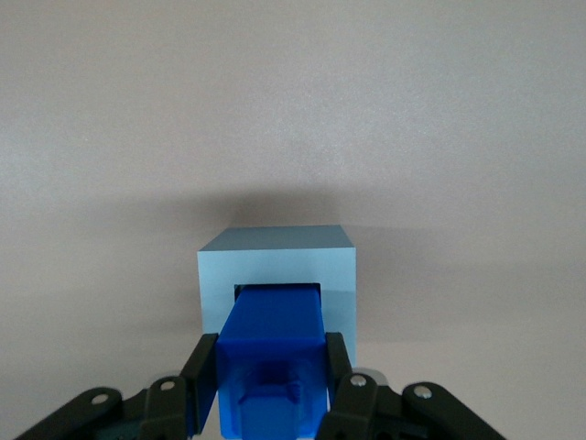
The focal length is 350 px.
what depth is the point at (547, 230) at
A rough figure will do. 28 centimeters
distance camera the point at (104, 182)
A rough figure will do. 27 centimeters
Quick one: depth of the point at (17, 373)? A rough figure will do. 30 centimeters
What is the direct line distance between the point at (545, 178) and the point at (260, 39)? A rough figure will do. 24 centimeters
